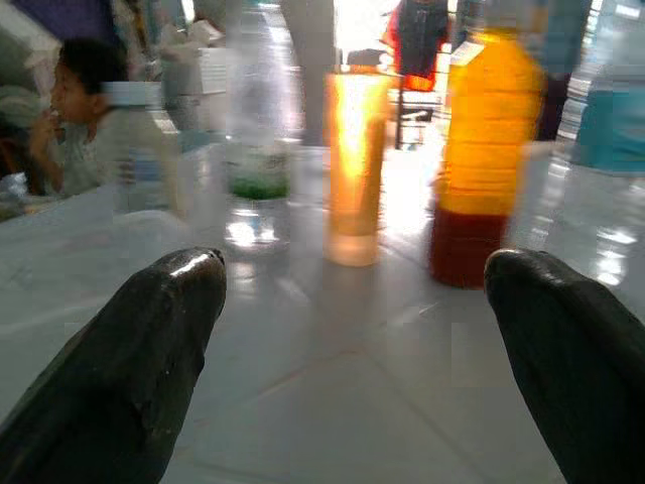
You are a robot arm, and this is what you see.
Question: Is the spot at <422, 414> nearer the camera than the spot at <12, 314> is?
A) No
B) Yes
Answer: B) Yes

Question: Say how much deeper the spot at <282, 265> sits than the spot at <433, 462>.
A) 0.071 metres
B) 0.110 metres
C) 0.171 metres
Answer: C) 0.171 metres

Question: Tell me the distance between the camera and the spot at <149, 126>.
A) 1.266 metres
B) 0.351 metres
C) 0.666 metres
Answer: B) 0.351 metres

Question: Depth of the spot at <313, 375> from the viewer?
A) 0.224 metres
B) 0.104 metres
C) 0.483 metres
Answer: A) 0.224 metres

